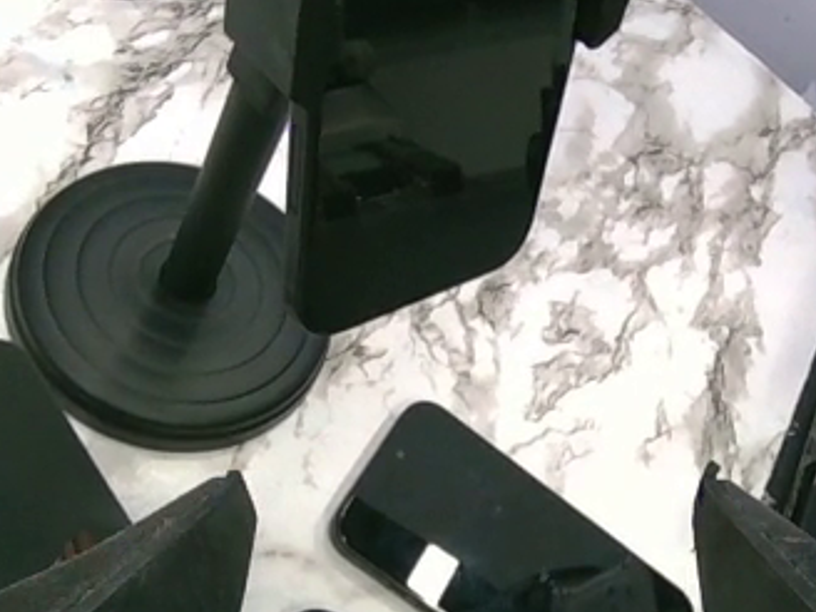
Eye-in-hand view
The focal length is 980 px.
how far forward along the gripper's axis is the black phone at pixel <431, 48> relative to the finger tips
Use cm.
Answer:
8.4 cm forward.
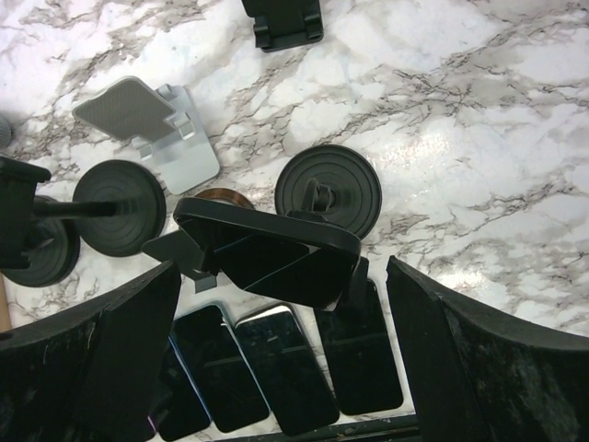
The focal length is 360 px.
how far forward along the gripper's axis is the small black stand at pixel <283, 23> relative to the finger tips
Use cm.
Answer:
30.5 cm forward.
